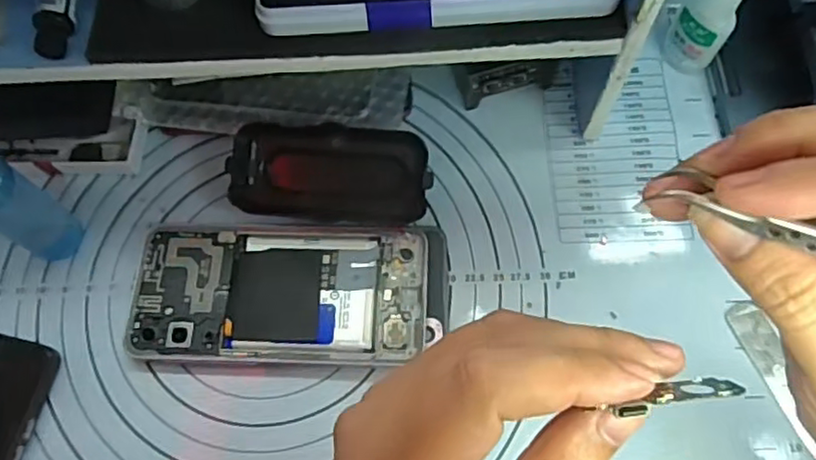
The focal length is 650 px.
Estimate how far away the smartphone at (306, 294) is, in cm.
35.4
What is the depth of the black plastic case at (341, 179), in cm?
36.5
